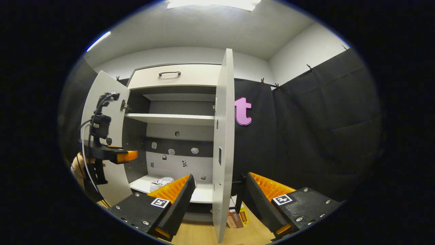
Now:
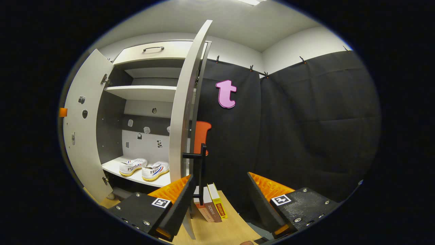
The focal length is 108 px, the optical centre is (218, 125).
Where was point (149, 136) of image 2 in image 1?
[174, 157]
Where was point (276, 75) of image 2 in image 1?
[287, 86]
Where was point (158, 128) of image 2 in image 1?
[182, 150]
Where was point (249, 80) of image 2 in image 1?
[262, 94]
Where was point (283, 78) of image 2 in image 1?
[294, 89]
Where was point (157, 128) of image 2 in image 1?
[181, 149]
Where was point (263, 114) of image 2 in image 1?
[279, 127]
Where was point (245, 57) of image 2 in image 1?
[254, 69]
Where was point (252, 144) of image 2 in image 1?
[270, 157]
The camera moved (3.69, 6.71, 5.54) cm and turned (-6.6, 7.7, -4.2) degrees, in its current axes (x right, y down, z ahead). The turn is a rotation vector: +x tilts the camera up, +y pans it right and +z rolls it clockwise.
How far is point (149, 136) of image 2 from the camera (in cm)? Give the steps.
In image 1: (174, 157)
Lens distortion: too large to triangulate
Estimated depth ~ 60.5 cm
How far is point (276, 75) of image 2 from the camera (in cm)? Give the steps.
In image 1: (287, 86)
Lens distortion: too large to triangulate
Estimated depth ~ 93.1 cm
